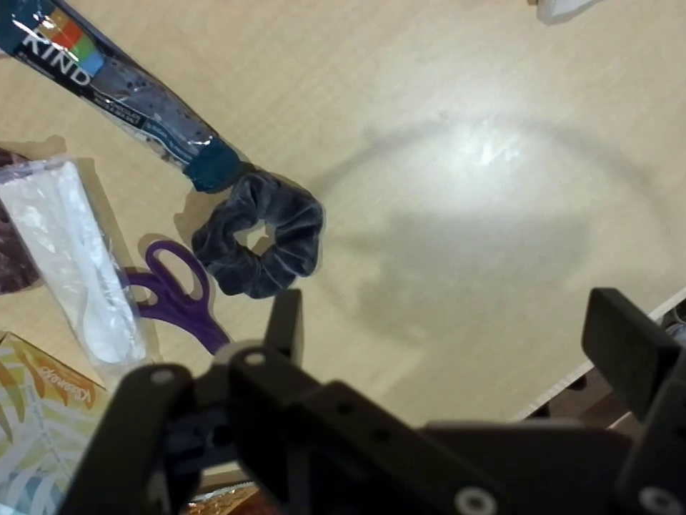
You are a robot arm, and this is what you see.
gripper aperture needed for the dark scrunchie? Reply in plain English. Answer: 3.5 inches
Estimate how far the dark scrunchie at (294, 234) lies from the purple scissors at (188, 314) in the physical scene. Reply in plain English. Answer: About 4.4 inches, straight-line.
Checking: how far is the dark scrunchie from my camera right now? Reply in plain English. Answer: The depth is 15.8 inches.
